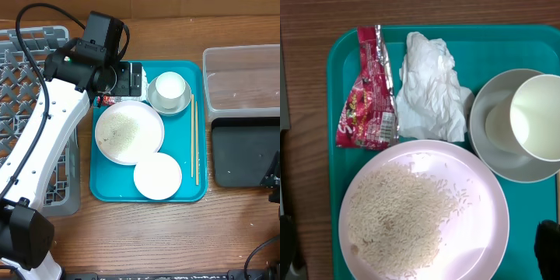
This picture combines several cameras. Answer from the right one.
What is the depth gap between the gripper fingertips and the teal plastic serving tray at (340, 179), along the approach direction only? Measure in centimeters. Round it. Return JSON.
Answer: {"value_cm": 16}
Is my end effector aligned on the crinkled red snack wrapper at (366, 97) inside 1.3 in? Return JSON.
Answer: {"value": false}
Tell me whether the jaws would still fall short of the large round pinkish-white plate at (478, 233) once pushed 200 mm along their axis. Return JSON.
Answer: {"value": false}
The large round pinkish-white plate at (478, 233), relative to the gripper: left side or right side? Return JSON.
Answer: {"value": "right"}
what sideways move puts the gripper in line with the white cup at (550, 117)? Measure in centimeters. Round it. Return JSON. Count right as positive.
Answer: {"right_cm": 14}
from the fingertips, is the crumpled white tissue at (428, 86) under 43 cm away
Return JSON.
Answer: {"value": true}
